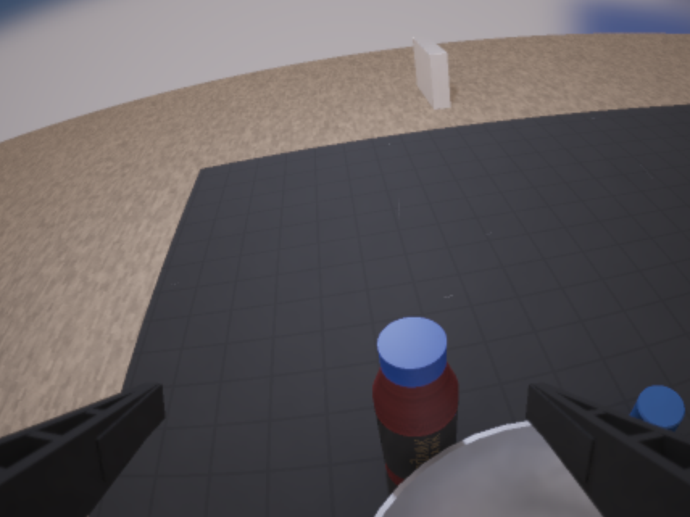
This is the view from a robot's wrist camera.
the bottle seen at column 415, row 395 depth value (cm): 20.4
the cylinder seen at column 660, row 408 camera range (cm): 23.4
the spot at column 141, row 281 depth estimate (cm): 186.8
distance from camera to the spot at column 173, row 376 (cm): 35.5
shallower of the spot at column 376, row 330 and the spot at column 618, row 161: spot at column 376, row 330
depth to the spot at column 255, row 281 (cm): 43.5
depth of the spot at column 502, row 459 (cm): 23.3
